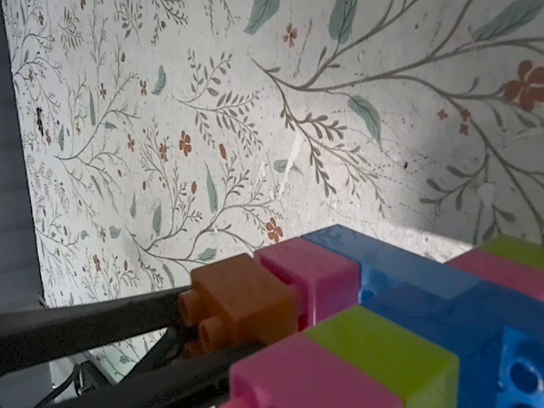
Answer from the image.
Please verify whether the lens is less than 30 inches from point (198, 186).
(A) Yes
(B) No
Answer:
A
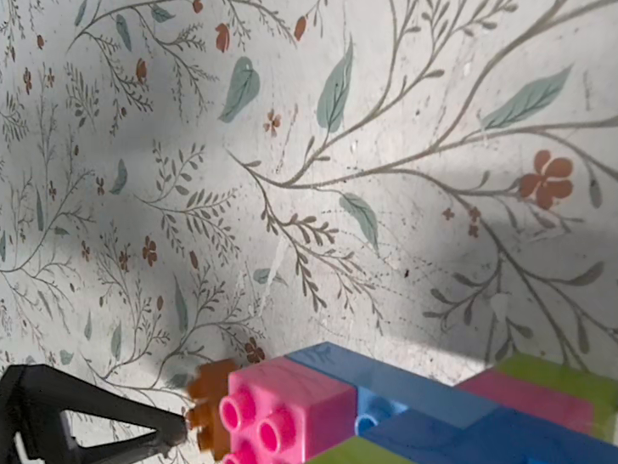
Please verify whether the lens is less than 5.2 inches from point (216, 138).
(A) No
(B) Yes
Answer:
A
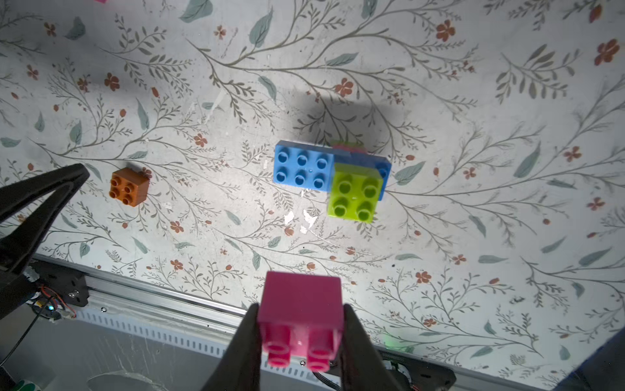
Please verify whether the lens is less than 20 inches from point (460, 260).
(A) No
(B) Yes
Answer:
B
